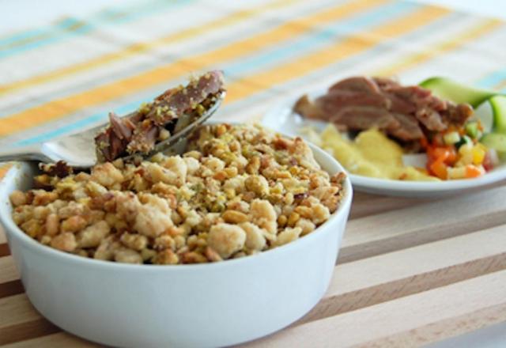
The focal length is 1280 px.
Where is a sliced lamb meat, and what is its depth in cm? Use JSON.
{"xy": [384, 108], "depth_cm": 71.6}
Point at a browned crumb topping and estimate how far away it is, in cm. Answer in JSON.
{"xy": [186, 200], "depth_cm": 55.9}
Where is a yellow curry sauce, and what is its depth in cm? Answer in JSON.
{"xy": [368, 155], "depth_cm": 69.6}
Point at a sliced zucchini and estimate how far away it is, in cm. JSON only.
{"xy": [457, 91], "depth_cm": 73.5}
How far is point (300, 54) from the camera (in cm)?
87.0
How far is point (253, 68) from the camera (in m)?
0.842
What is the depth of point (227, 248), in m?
0.530
